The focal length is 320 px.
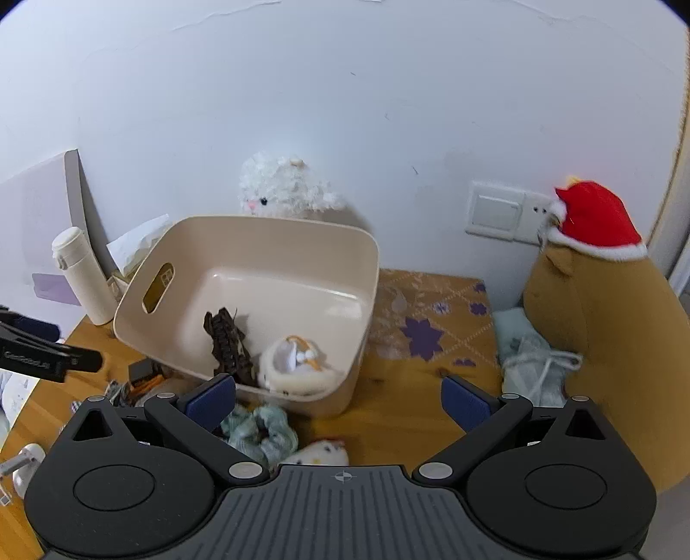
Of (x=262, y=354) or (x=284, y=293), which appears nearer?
(x=262, y=354)

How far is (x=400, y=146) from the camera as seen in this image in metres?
0.42

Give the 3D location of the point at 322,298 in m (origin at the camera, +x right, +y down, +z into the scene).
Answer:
(-0.031, -0.003, 0.443)

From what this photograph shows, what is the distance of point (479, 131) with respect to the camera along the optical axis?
14.91 inches

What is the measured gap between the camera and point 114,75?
35.9 cm

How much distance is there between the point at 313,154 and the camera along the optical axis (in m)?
0.45

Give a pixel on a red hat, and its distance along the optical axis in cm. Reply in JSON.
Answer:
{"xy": [595, 217], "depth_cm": 31.8}

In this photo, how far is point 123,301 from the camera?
0.33 metres

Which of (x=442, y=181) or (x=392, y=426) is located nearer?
(x=392, y=426)

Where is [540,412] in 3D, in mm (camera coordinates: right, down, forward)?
(58, 33, 78)

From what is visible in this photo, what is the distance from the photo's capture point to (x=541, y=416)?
7.7cm

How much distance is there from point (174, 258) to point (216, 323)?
0.396ft

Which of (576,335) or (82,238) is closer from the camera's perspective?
(576,335)

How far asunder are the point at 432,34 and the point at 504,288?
1.469 ft

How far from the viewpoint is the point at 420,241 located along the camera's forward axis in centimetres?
52.0

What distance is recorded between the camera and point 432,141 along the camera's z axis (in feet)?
1.32

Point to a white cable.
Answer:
(539, 366)

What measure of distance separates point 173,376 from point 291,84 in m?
0.42

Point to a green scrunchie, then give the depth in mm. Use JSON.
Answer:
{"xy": [258, 430], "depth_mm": 296}

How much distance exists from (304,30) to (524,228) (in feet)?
1.47
